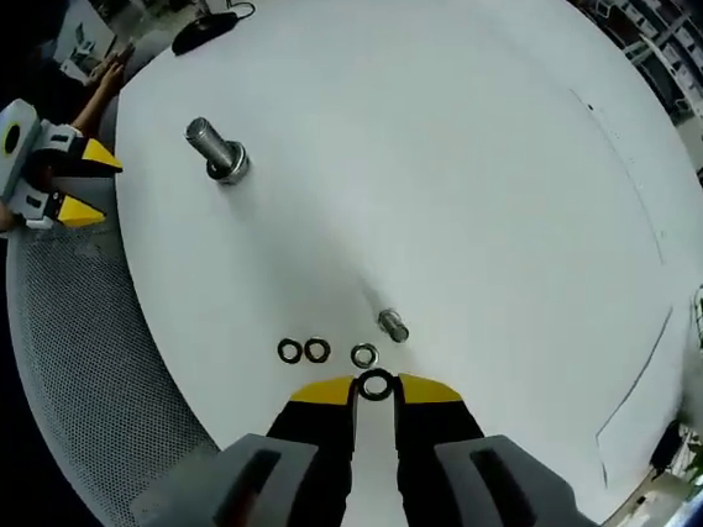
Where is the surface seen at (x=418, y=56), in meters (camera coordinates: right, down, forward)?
(0.069, -0.224, 0.209)

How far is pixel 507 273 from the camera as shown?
0.594 ft

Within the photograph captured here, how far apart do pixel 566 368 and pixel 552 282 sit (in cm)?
8.8

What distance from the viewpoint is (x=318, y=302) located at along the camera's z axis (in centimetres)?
18.5

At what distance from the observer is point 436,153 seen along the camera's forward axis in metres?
0.194

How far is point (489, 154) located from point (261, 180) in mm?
197

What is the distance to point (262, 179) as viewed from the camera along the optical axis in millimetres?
198

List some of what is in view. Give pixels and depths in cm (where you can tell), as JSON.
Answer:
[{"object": "washer", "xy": [376, 385]}, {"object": "white tabletop", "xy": [447, 153], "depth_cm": 19.4}, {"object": "small stud", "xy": [394, 326], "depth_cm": 12.7}, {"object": "large stud", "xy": [216, 151], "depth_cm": 15.9}]

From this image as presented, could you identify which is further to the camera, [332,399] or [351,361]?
[351,361]

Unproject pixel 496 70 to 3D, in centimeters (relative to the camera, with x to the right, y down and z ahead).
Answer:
(16.3, -22.4, 20.4)

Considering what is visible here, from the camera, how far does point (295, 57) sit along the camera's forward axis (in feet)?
0.707

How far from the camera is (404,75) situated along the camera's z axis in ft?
0.674

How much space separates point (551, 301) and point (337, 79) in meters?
0.285

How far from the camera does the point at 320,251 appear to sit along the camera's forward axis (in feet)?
0.621

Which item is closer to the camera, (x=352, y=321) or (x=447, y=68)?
(x=352, y=321)

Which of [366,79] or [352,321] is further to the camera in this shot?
[366,79]

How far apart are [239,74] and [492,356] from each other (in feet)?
1.232

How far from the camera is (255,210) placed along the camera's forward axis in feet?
0.641
